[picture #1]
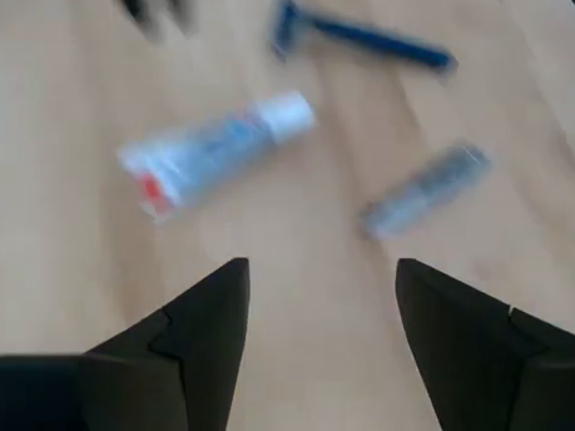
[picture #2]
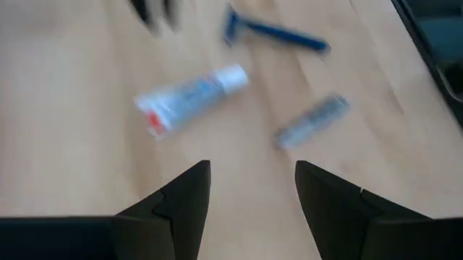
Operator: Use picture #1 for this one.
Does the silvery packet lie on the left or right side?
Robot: right
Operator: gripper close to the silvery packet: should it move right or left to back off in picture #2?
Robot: left
